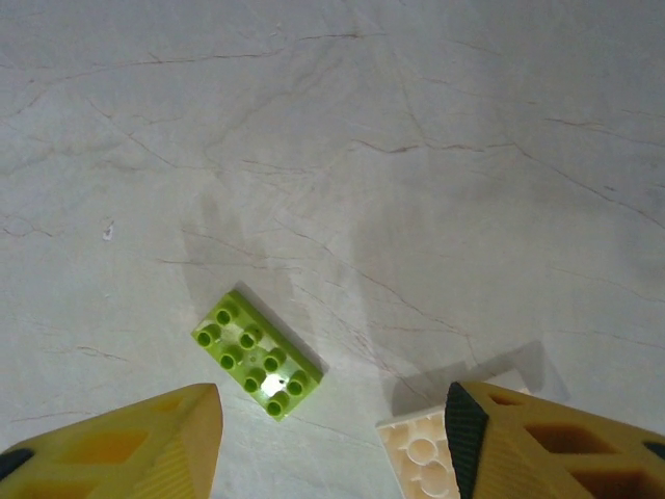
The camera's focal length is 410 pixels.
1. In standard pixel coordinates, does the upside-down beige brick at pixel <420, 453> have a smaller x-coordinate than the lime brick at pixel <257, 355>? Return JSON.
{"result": "no"}
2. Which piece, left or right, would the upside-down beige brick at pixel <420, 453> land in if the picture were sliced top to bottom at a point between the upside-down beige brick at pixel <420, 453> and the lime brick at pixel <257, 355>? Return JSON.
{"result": "right"}
